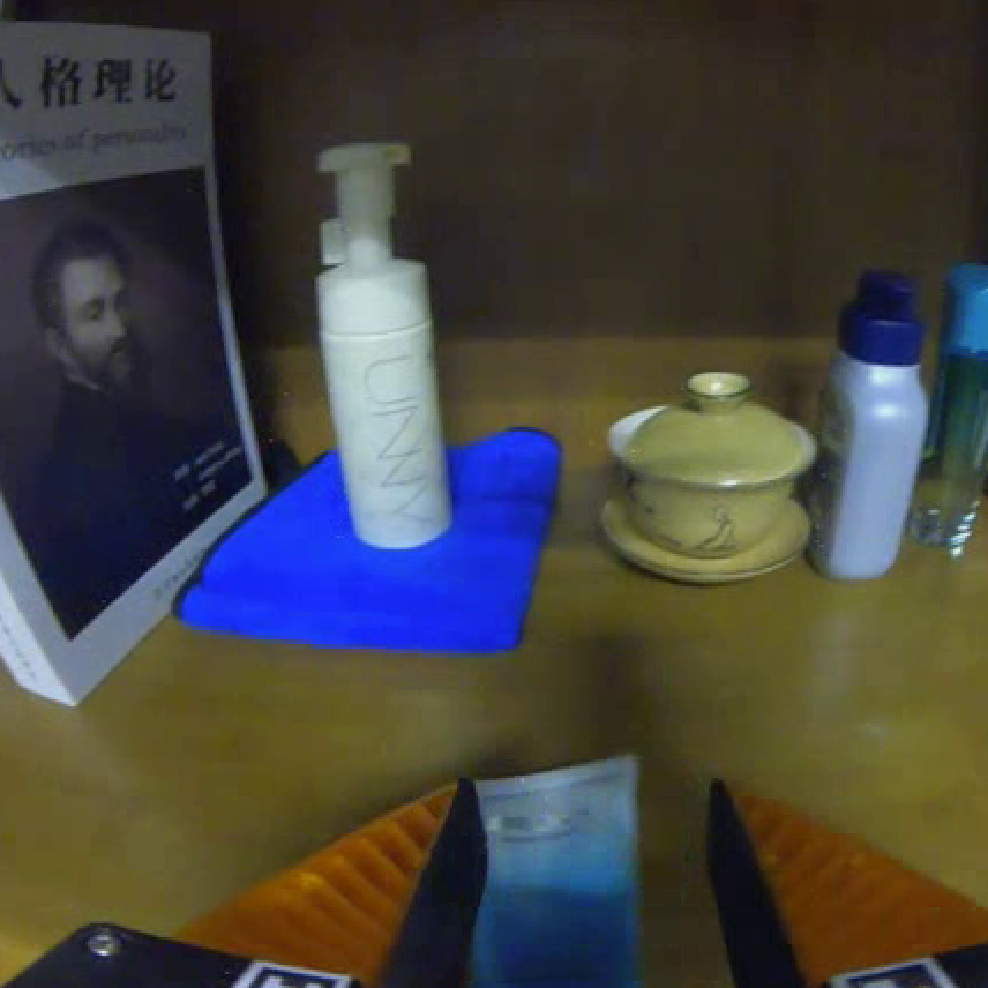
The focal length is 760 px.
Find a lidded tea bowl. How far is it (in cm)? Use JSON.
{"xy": [707, 481], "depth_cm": 26.7}
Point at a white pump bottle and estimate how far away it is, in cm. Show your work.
Position in the image: (382, 365)
Opposite edges: (322, 352), (433, 341)
Span in pixels = √((433 - 322)² + (352 - 341)²) = 112 px
Real span ≈ 4.2 cm
Distance from the camera = focal length · real span / span in pixels = 760 · 4.2 / 112 = 28.5 cm
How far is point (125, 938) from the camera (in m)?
0.067
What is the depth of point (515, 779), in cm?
20.4
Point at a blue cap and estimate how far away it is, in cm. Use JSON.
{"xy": [882, 331], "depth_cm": 25.5}
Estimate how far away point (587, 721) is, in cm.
22.9
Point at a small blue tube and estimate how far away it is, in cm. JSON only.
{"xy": [559, 954], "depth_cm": 14.7}
